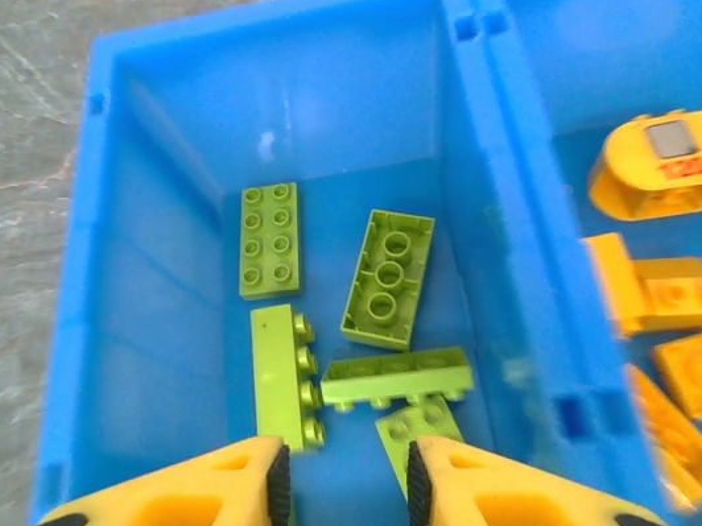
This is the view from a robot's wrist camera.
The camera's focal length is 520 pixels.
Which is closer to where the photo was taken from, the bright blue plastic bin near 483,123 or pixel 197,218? bright blue plastic bin near 483,123
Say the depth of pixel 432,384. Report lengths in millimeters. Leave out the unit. 213
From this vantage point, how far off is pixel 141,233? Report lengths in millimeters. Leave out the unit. 205
